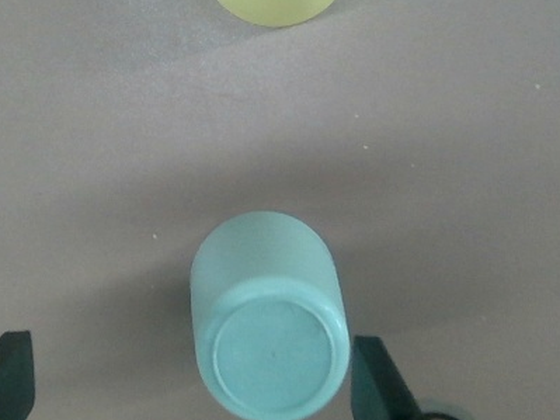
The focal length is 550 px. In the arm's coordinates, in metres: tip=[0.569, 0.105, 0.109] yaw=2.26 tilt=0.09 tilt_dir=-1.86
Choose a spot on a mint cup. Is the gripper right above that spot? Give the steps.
Mint cup: pixel (267, 318)
Going straight down, the gripper lands at: (207, 311)
Offset right in the picture ≈ 0.021 m
Offset up in the picture ≈ -0.001 m
Picture right, in the arm's axes = (cos(yaw), sin(yaw)) = (cos(2.26), sin(2.26)) = (-0.636, 0.772)
Picture up, in the arm's axes = (-sin(yaw), cos(yaw)) = (-0.772, -0.636)
Move = offset right * picture right + offset up * picture up = 0.021 * (-0.636, 0.772) + (-0.001) * (-0.772, -0.636) = (-0.013, 0.017) m
Goal = tip + move = (0.569, 0.105) + (-0.013, 0.017) = (0.556, 0.122) m
Distance to move = sqrt((-0.013)^2 + 0.017^2) = 0.021 m
Lined up (within 0.02 m)? 0.021 >= 0.02, so no
